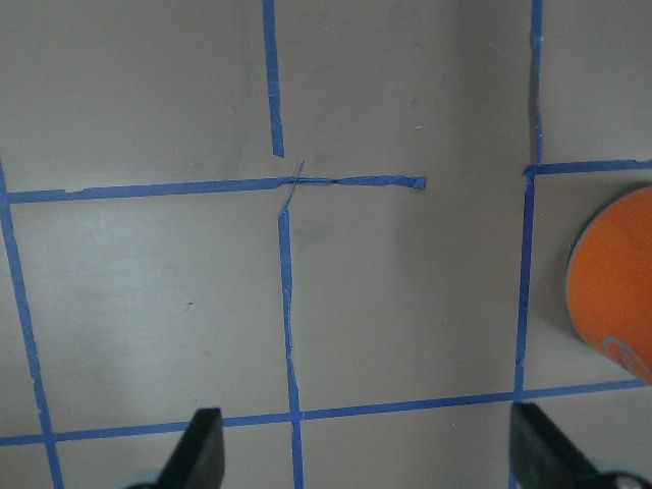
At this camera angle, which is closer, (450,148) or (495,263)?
(450,148)

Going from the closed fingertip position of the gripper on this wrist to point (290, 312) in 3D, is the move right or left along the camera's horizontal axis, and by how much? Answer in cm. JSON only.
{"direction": "left", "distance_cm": 4.8}

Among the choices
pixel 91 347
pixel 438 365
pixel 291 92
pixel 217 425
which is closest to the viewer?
pixel 217 425

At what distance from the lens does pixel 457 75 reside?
42.4 centimetres

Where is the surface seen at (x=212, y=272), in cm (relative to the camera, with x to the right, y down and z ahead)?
(-10.8, 2.5, 44.4)

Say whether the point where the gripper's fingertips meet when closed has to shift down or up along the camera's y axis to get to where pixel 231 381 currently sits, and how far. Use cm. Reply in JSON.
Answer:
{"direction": "down", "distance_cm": 7.7}

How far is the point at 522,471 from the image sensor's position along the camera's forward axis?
0.137m

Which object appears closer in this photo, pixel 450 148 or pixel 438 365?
pixel 450 148

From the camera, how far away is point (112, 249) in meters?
0.430

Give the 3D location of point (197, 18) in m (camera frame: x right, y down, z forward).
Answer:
(-0.109, -0.190, 0.394)

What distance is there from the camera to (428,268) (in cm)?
46.3

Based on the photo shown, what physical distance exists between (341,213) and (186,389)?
231 mm

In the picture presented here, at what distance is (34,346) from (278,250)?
0.248 meters

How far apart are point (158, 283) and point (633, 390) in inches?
20.22

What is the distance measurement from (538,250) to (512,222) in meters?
0.040

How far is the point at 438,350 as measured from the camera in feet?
1.586

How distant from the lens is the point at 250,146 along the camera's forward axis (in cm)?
42.1

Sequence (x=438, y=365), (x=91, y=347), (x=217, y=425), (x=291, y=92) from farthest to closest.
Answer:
(x=438, y=365) → (x=91, y=347) → (x=291, y=92) → (x=217, y=425)

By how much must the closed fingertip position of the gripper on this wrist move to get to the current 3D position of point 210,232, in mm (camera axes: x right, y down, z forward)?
(-120, -70, 275)

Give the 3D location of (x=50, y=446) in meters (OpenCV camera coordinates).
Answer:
(-0.275, 0.200, 0.468)

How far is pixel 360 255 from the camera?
1.486 ft

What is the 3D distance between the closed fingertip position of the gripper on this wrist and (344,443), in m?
0.369

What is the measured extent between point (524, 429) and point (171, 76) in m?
0.382

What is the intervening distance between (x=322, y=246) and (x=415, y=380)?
173mm

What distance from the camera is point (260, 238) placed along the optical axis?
0.440 meters

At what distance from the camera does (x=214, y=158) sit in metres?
0.421

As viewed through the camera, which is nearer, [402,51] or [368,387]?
[402,51]
